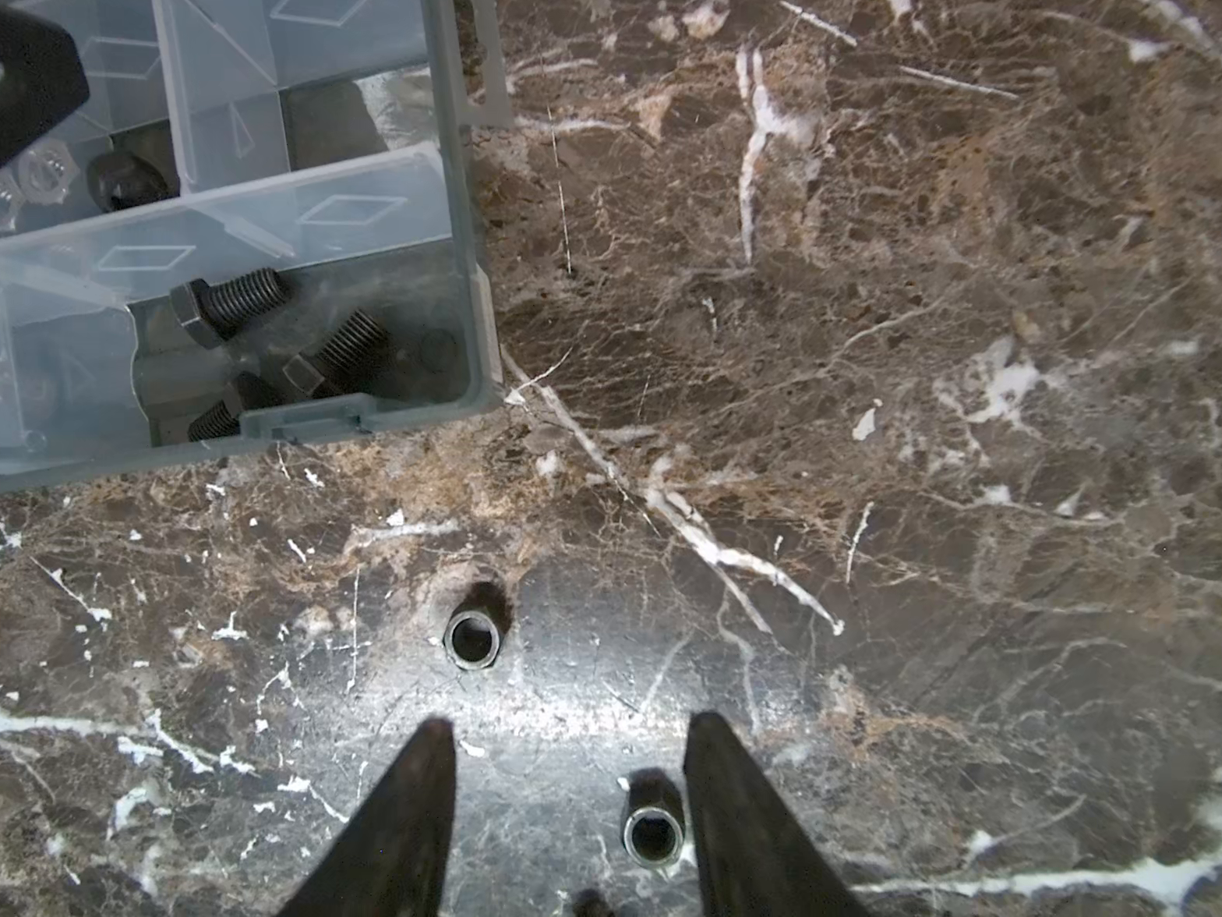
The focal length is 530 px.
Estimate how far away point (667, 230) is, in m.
0.191
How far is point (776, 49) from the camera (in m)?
0.187
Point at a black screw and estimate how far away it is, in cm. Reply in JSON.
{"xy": [331, 373], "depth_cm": 18.5}
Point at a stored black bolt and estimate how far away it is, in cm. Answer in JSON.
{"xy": [217, 307], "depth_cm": 18.9}
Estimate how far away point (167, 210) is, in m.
0.147
